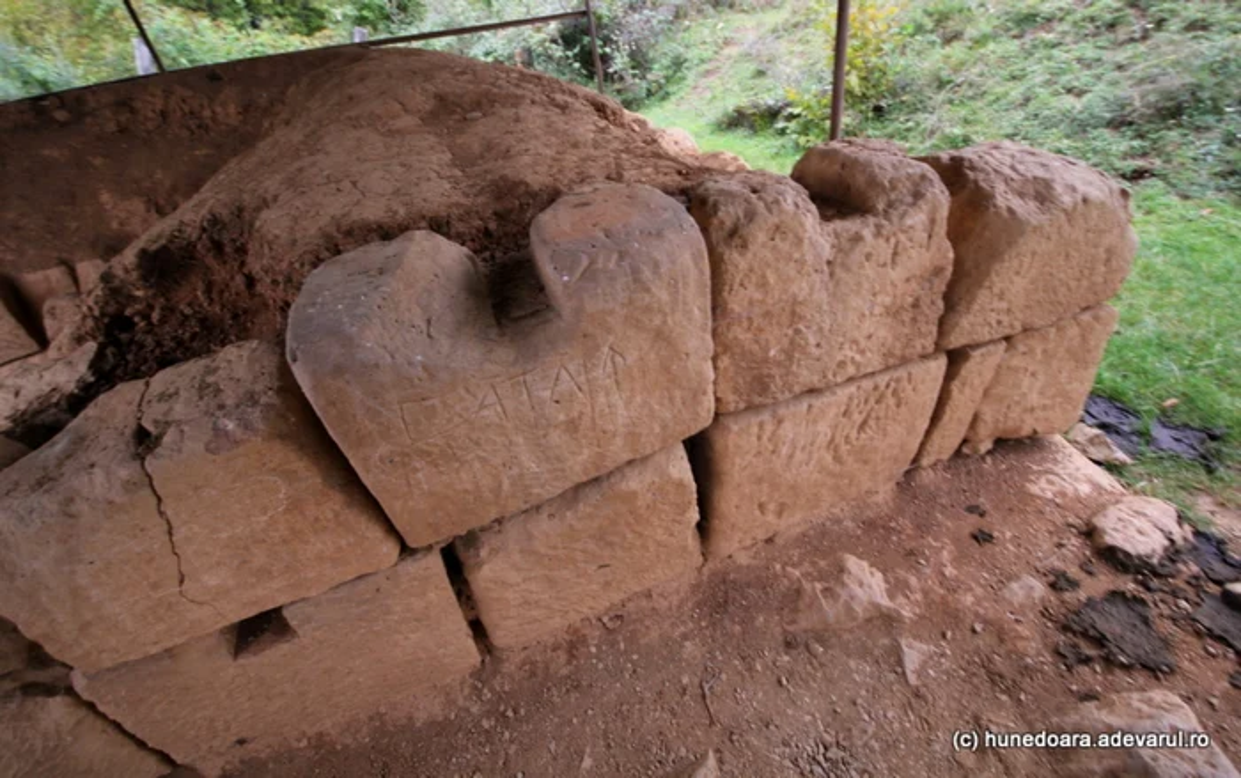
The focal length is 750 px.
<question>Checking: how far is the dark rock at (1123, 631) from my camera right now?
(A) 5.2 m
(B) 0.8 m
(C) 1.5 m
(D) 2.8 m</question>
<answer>(C) 1.5 m</answer>
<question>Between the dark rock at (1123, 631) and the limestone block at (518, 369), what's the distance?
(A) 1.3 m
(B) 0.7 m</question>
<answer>(A) 1.3 m</answer>
